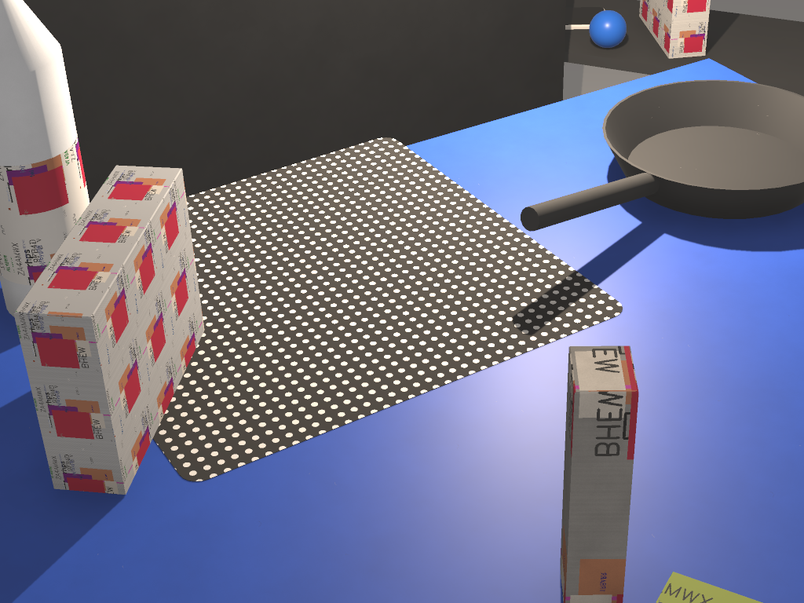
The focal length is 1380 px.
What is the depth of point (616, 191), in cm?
125.7
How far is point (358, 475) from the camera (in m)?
1.021
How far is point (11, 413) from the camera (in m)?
1.098
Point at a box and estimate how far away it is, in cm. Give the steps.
Position in the image: (112, 329)
Edges: (92, 199), (131, 482)
Span in pixels = √((131 - 92)² + (482 - 199)²) = 286 px
Actual span ≈ 21.7 cm
Distance = focal length × actual span / span in pixels = 1380 × 21.7 / 286 = 104.7 cm
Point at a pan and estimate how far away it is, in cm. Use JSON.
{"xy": [697, 151], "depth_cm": 141.6}
